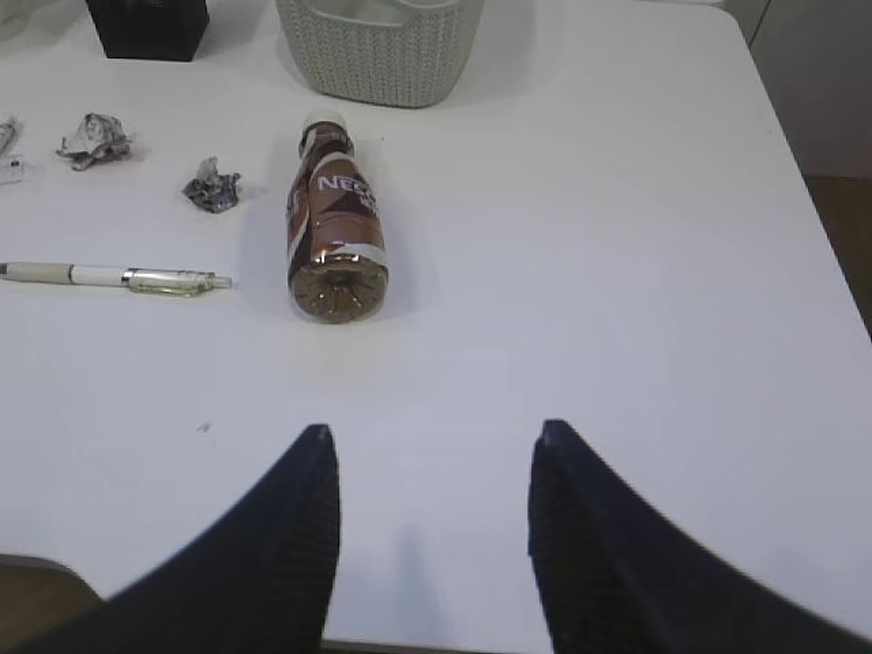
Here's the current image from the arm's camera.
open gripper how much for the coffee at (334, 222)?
0.055 m or so.
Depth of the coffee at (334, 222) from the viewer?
Estimated at 0.378 m.
